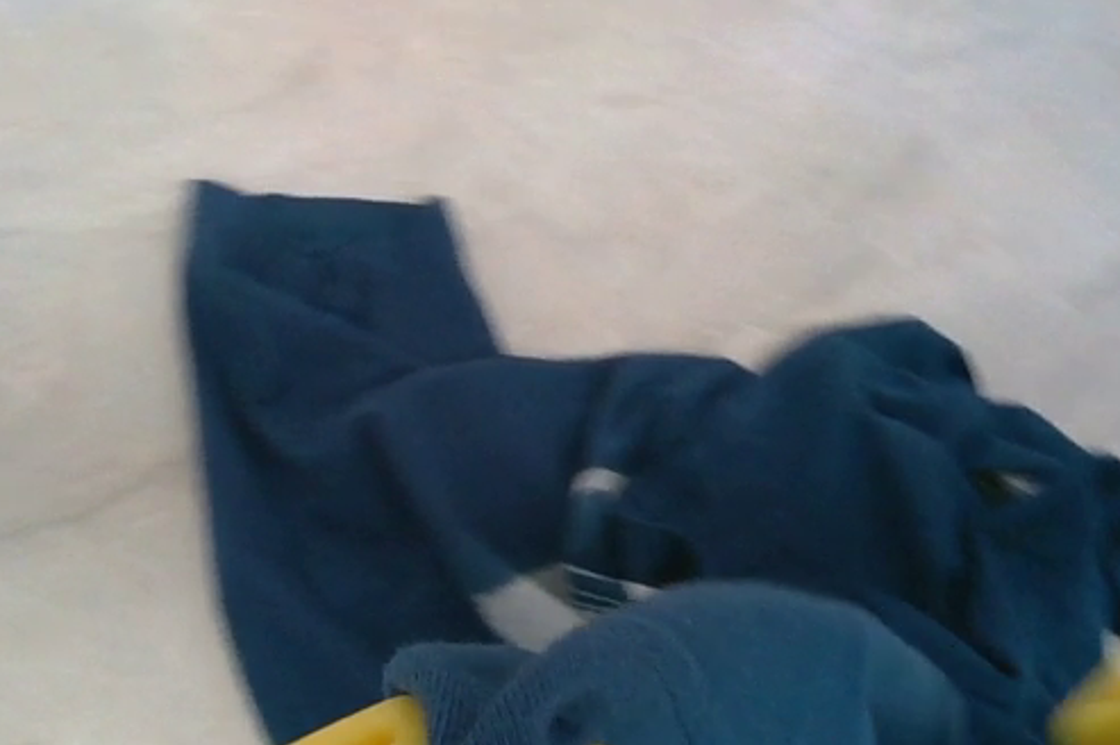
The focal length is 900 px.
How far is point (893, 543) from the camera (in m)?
0.37
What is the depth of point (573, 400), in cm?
39.9
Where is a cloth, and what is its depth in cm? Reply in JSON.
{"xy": [412, 478], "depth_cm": 35.2}
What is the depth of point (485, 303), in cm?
42.8
